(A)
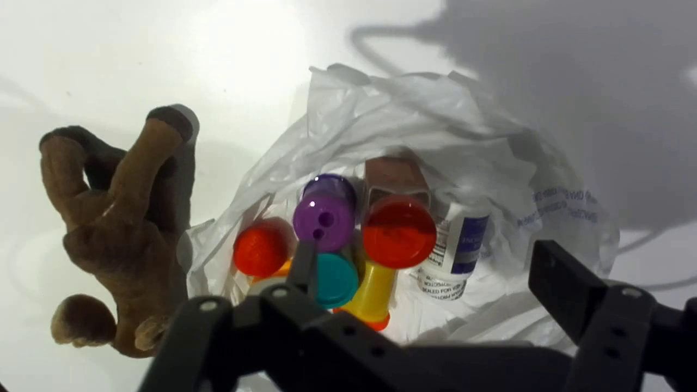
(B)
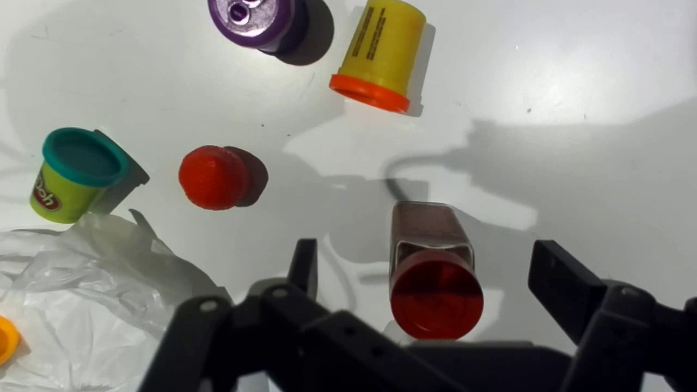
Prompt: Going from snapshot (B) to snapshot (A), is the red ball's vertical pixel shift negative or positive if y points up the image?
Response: negative

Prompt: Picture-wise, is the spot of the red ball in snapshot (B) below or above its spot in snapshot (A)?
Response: above

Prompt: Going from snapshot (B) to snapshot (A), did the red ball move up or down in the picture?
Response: down

